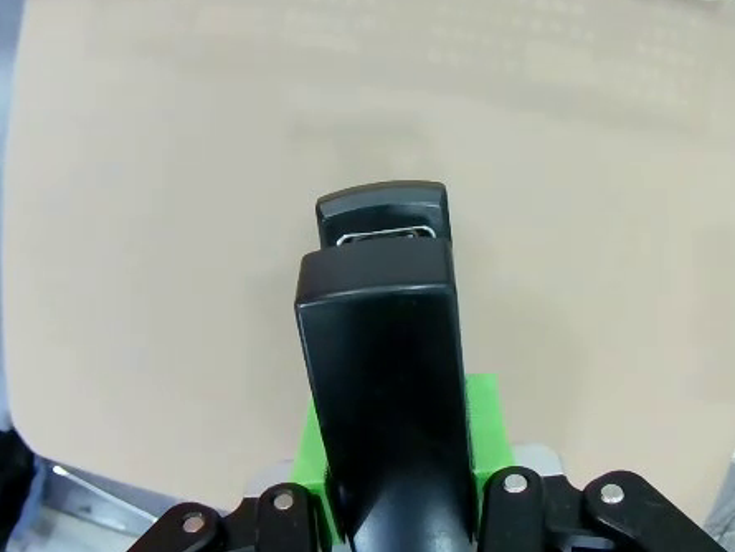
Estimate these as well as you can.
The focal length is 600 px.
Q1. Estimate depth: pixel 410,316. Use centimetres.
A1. Around 10.2 centimetres.

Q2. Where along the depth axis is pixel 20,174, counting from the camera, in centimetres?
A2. 39.7 centimetres, roughly.

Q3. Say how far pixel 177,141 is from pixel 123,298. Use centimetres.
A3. ~12.2 centimetres

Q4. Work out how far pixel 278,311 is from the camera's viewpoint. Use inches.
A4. I'd estimate 16.0 inches.

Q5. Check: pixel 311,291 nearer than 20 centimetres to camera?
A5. yes

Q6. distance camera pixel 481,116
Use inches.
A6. Close to 14.4 inches.

